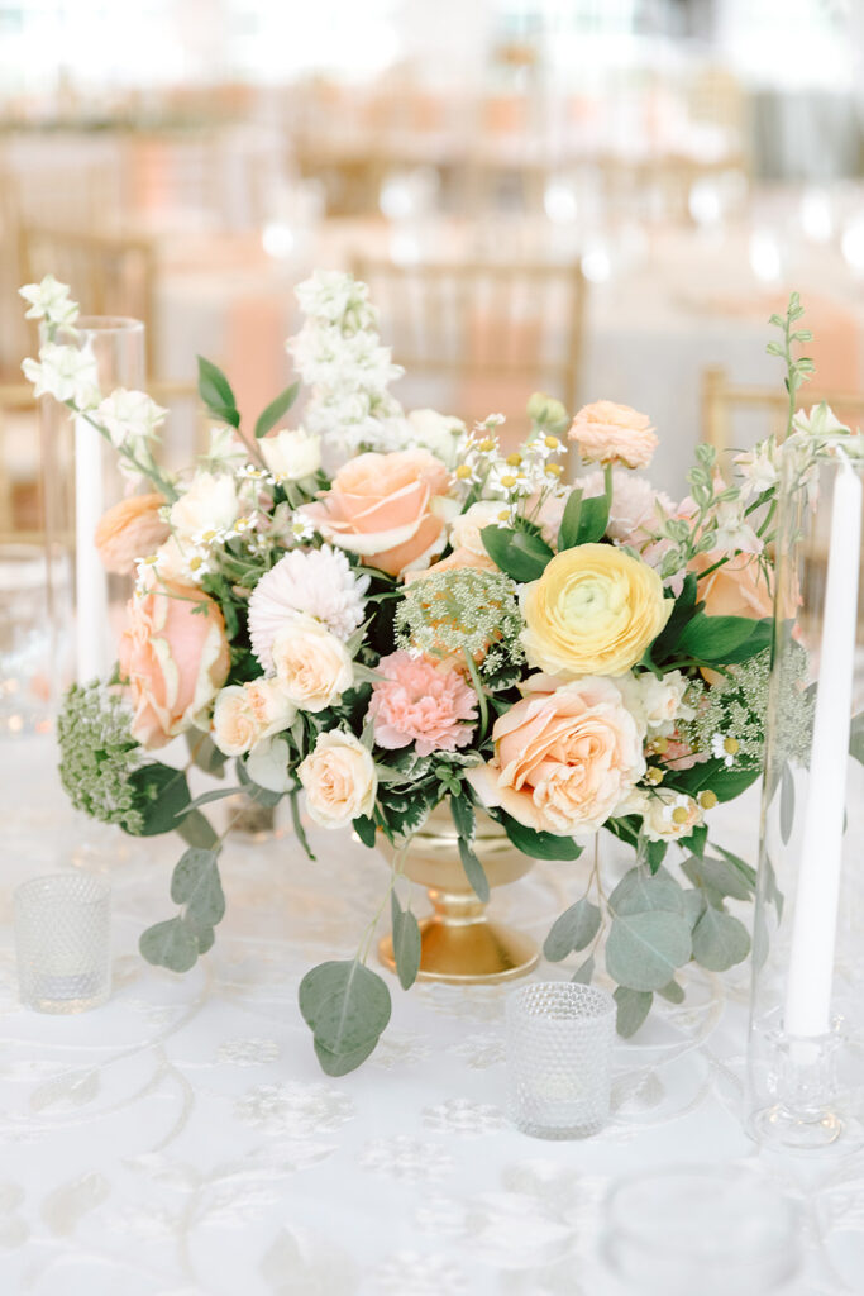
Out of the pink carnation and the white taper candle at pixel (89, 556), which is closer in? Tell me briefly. The pink carnation.
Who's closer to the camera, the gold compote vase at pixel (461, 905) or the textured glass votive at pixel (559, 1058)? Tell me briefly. Going with the textured glass votive.
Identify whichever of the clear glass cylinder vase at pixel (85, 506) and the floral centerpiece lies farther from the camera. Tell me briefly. The clear glass cylinder vase, by depth.
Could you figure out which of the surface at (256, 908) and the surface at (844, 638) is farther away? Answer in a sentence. The surface at (256, 908) is further away.
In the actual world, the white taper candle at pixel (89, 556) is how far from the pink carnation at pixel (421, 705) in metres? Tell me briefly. Around 0.40 metres.
